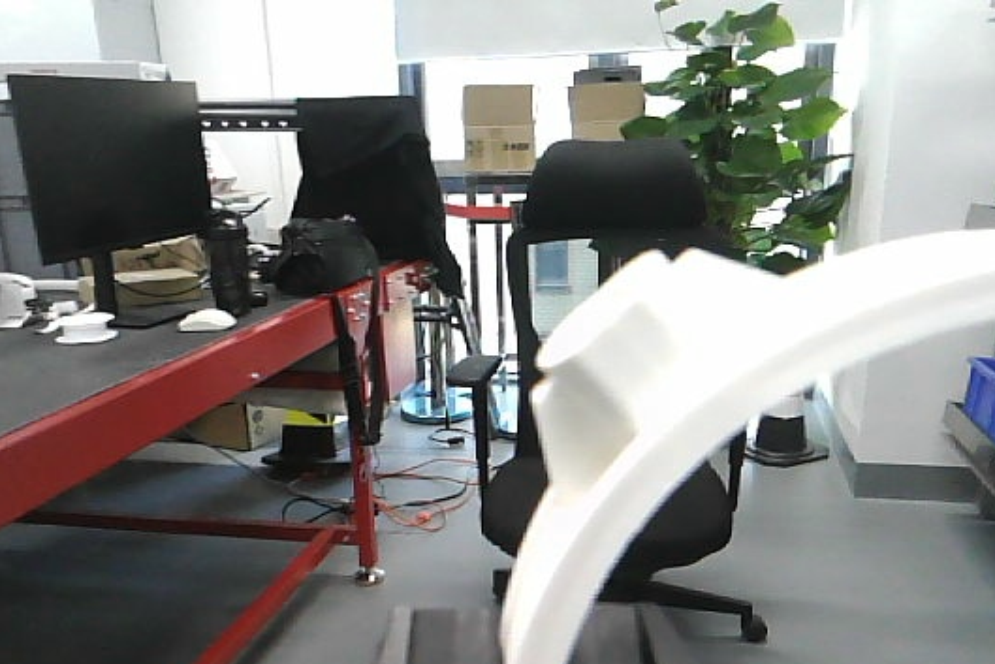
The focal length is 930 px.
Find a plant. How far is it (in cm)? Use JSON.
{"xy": [751, 93], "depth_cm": 295.0}
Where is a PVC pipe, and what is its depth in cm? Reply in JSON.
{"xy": [572, 565], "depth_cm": 7.9}
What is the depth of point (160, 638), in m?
2.15
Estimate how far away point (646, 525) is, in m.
1.73
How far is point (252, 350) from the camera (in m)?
1.76
